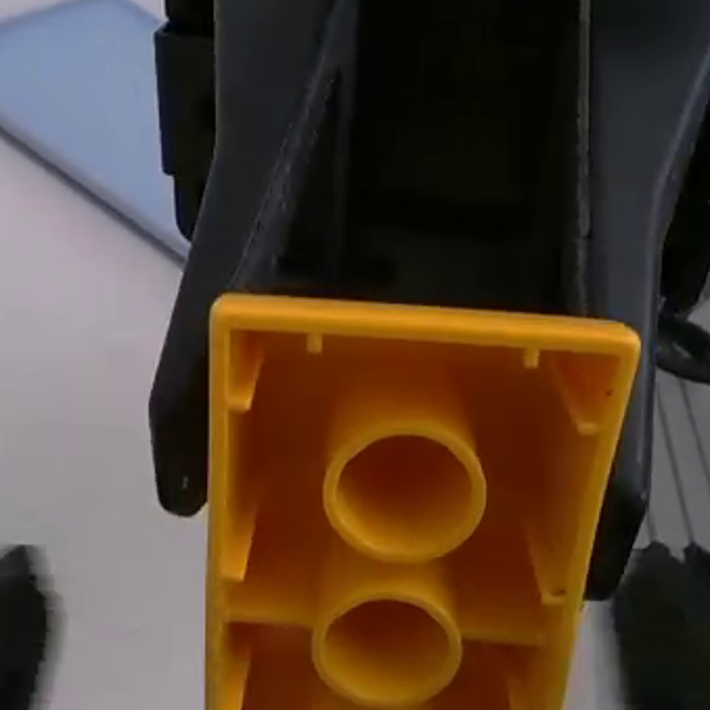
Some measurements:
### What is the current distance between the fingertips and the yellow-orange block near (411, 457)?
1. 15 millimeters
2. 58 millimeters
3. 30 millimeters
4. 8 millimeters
3

